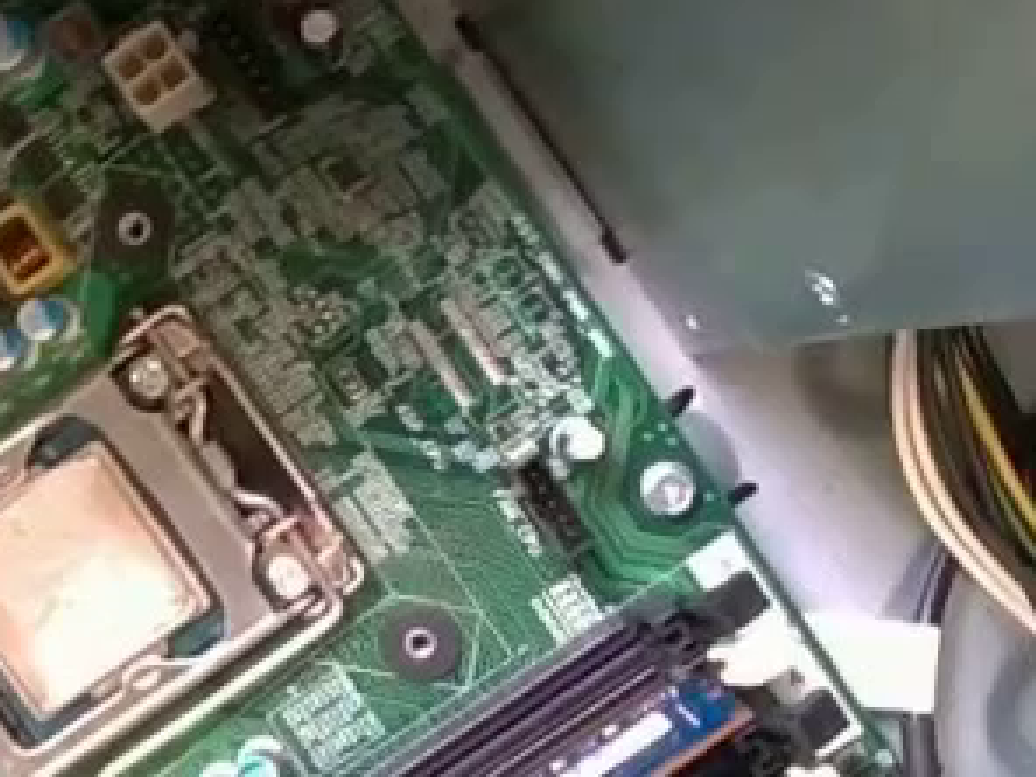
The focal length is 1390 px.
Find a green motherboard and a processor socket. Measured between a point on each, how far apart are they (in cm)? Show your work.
Green motherboard: at (5, 400), depth ≈ 20.6 cm
Processor socket: at (138, 551), depth ≈ 20.5 cm
Offset in the image plane ≈ 3.0 cm
Depth offset = 20.6 - 20.5 = 0.1 cm
Total distance = √(offset in the image plane² + depth offset²) = √(3.0² + 0.1²) = 3.0 cm
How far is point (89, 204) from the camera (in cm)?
20.5
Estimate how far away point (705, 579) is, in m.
0.209
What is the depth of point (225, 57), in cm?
20.2
